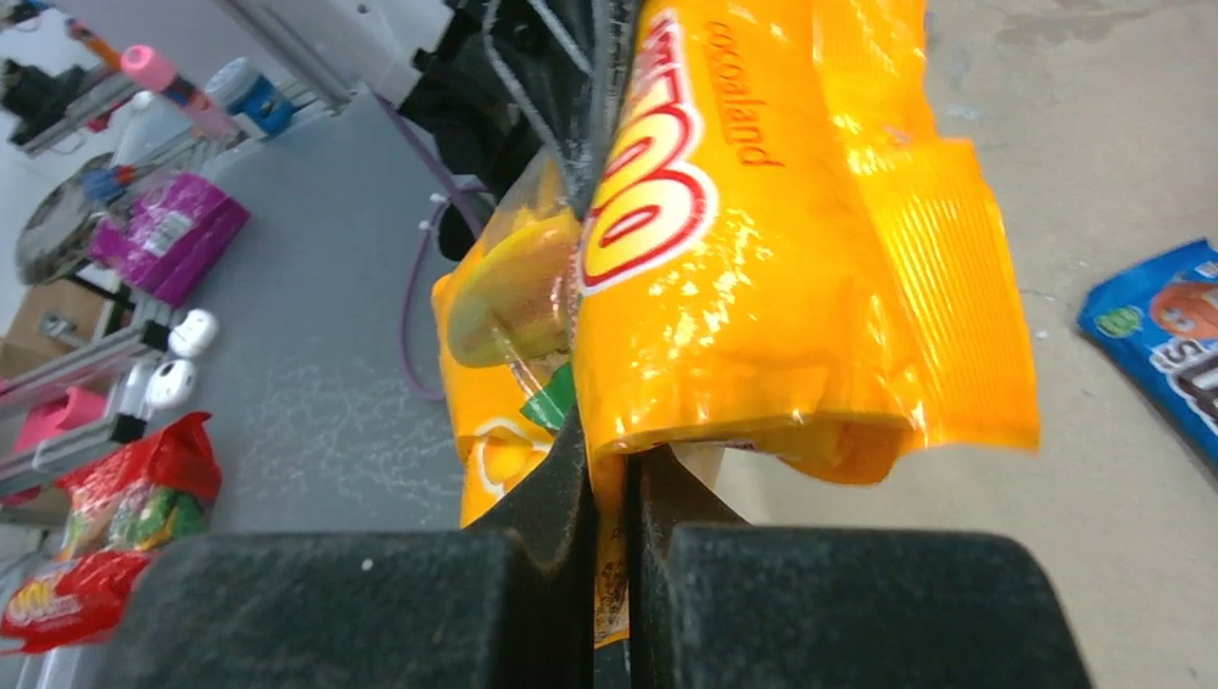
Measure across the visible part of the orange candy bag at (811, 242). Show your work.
Real size: about 7.6 cm
Endpoints: (583, 242), (1006, 242)
Size in the image = 1006 - 583 = 423 px
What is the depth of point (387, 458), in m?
0.46
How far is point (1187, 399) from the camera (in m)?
0.26
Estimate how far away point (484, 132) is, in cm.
40.3
